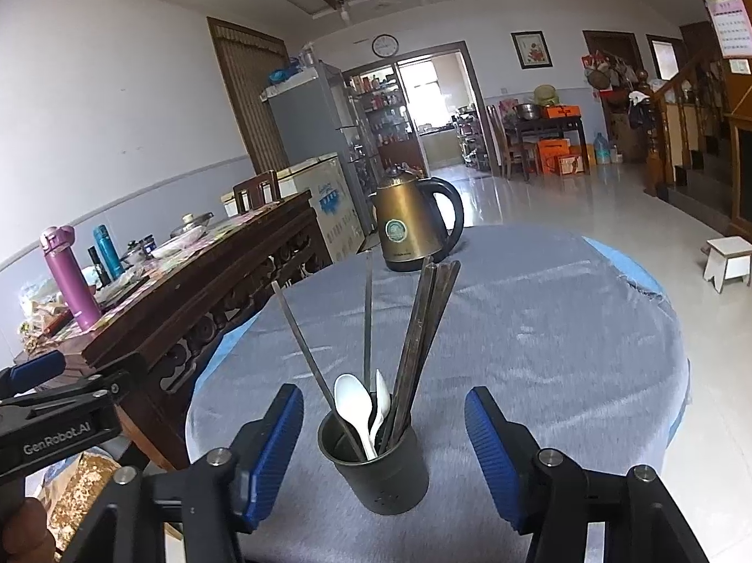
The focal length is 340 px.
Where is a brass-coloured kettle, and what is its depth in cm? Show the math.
Location: (413, 232)
Opposite edges: (377, 224), (462, 205)
Size in pixels = √((462 − 377)² + (224 − 205)²) = 87 px
True size ≈ 19.4 cm
Distance = focal length × true size / size in pixels = 340 × 19.4 / 87 = 75.8 cm
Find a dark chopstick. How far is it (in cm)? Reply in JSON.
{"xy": [340, 419], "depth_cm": 28.5}
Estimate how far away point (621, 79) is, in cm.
321.6
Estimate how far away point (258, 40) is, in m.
2.69
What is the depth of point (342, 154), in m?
2.97
